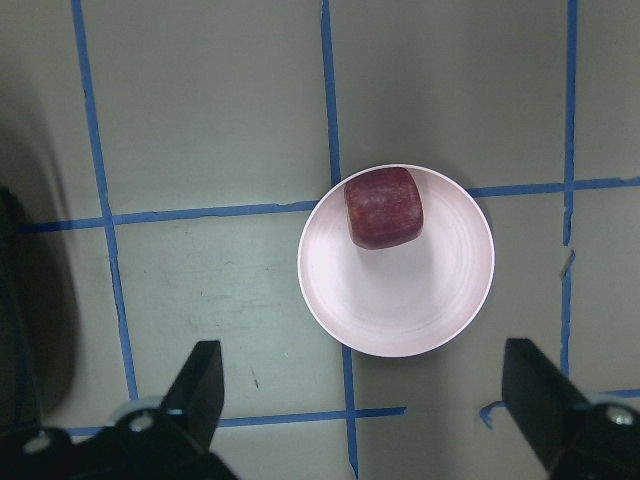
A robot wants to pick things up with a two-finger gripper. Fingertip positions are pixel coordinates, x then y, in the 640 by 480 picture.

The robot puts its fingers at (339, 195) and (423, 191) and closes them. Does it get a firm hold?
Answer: Yes

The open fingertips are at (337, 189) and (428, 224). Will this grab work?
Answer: Yes

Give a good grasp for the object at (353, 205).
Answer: [[336, 217], [428, 199]]

